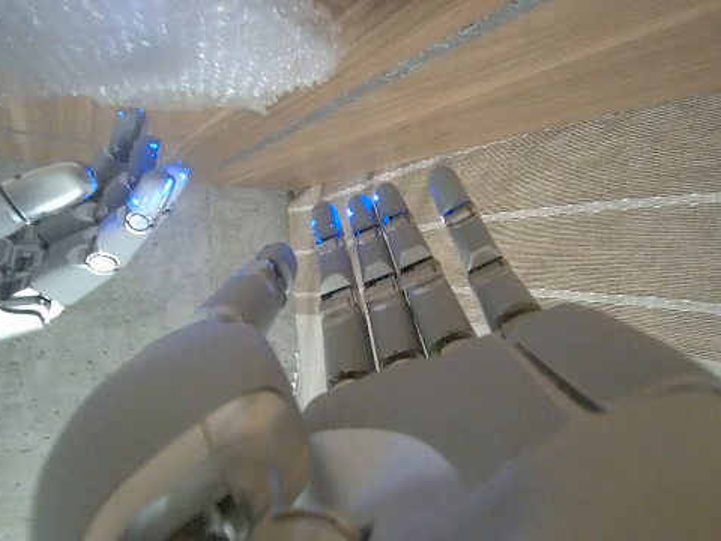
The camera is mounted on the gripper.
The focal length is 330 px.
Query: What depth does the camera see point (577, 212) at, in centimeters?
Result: about 43.7cm
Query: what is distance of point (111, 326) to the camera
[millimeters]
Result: about 709mm
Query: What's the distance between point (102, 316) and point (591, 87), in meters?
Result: about 0.878m
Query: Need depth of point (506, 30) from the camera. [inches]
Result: about 9.2in
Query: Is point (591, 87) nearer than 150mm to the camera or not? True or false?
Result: false
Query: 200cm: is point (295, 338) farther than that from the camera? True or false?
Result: false
